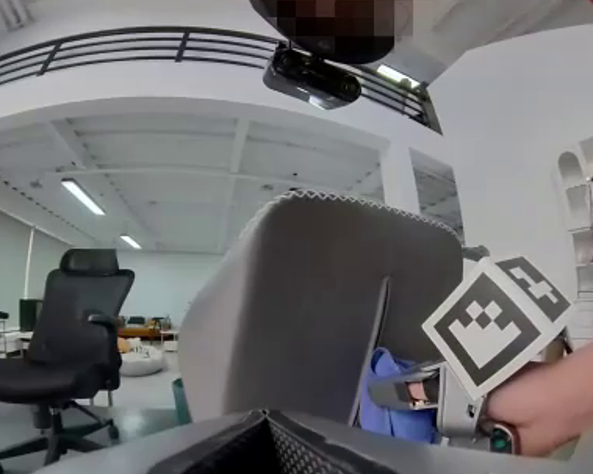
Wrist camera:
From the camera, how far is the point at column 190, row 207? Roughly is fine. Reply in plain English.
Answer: It's 424 cm away.
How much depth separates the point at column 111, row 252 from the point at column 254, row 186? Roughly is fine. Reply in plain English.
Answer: I'd say 262 cm.
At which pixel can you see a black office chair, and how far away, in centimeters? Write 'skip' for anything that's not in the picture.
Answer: column 66, row 352, 68 cm
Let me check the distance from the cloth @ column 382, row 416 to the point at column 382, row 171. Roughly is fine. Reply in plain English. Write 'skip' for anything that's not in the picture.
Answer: ~266 cm
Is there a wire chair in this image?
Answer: nope
